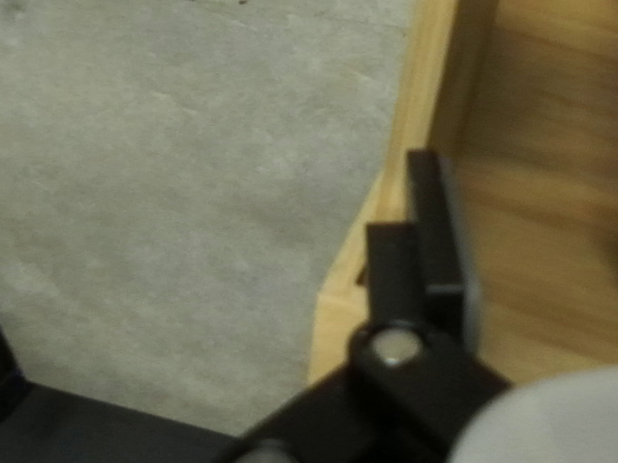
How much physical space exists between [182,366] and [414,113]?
41.3 centimetres

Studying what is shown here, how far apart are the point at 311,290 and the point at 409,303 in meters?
0.32

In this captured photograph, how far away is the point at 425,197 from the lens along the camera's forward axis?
12.9 cm

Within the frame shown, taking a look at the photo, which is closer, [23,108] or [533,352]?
[533,352]

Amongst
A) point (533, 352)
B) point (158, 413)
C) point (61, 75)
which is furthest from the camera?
point (158, 413)

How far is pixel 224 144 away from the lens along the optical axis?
1.285 feet

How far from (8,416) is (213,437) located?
14.3 centimetres

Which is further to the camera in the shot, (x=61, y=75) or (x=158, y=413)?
(x=158, y=413)

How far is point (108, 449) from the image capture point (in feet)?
2.06

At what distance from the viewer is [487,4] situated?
0.17 metres

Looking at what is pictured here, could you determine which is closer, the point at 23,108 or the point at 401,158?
the point at 401,158

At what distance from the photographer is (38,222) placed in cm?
49.3

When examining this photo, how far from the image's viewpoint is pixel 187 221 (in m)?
0.44

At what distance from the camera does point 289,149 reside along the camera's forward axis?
0.38 m

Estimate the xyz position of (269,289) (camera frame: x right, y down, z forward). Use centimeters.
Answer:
(-2.0, 2.9, 45.1)

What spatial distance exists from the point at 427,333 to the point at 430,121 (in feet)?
0.17

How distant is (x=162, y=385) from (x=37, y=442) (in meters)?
0.14

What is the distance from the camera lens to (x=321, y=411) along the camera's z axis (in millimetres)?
106

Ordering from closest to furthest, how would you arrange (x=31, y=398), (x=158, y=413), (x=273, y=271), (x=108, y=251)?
(x=273, y=271) < (x=108, y=251) < (x=158, y=413) < (x=31, y=398)

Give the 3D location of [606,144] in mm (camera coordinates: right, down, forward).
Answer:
(71, -21, 200)

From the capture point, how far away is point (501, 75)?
202mm

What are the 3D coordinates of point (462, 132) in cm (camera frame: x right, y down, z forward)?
(3.7, -2.4, 20.6)

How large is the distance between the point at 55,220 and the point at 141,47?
0.15m
